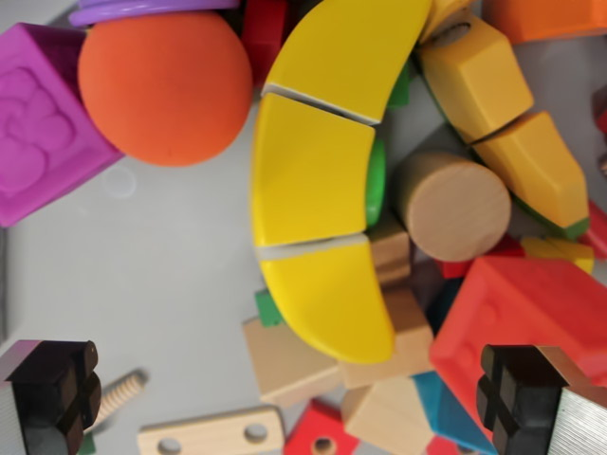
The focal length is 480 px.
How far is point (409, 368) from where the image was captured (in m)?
0.219

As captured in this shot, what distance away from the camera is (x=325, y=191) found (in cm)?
16.4

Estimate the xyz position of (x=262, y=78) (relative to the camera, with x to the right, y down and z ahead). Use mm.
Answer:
(-19, -59, 188)

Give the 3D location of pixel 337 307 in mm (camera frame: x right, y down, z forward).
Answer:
(9, 28, 172)

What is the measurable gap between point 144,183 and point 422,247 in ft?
0.443

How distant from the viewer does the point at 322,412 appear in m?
0.268

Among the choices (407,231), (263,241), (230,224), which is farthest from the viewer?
(230,224)

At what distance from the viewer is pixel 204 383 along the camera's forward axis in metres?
0.268

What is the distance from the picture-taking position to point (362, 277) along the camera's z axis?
174 mm

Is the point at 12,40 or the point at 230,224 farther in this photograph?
the point at 230,224

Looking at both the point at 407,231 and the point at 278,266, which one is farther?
the point at 407,231

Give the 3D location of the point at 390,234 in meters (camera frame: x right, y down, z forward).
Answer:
(0.034, 0.003, 0.205)

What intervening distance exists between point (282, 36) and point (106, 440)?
9.48 inches

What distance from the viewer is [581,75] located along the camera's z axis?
224mm

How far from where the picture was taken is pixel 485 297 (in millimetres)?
189

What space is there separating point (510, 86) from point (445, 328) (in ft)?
0.330

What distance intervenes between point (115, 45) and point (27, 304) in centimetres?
16.3

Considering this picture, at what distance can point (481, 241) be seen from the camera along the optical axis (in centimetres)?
20.1

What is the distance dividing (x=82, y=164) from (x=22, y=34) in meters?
0.048

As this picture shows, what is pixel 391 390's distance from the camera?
24.8 cm

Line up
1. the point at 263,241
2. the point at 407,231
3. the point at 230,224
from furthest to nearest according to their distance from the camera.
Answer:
the point at 230,224
the point at 407,231
the point at 263,241

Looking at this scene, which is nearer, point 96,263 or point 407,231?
point 407,231

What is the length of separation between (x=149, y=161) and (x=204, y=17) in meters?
0.053
